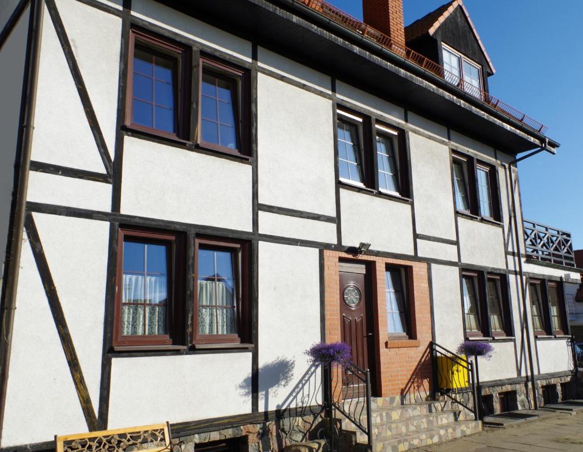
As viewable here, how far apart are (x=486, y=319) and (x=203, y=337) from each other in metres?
7.29

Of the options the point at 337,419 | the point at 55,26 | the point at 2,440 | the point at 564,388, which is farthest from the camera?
the point at 564,388

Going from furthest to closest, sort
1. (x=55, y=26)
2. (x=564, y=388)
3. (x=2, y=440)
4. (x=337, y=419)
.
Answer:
1. (x=564, y=388)
2. (x=337, y=419)
3. (x=55, y=26)
4. (x=2, y=440)

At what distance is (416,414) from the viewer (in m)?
9.27

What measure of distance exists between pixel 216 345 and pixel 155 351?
87cm

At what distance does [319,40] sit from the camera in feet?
30.1

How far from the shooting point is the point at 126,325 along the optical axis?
22.0ft

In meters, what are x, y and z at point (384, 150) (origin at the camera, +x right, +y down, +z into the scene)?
(1.86, -1.50, 11.06)

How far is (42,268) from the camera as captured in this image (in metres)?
6.02

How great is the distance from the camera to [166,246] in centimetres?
733

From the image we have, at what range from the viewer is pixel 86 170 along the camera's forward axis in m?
6.60

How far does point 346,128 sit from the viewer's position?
10406 millimetres

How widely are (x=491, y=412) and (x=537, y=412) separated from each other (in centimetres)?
113

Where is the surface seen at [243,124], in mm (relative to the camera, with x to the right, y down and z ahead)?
(-732, -1560, 8484)

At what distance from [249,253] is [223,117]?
2.14m

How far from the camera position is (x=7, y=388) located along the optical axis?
5559 mm

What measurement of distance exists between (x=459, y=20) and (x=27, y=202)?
12115mm

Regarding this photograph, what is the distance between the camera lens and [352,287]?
9586 mm

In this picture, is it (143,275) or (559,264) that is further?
(559,264)

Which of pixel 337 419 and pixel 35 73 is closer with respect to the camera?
pixel 35 73

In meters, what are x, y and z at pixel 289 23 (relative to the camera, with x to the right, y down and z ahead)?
(-0.04, -3.18, 8.65)

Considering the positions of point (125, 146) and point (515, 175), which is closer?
point (125, 146)

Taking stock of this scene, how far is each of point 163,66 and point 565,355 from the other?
12.6m
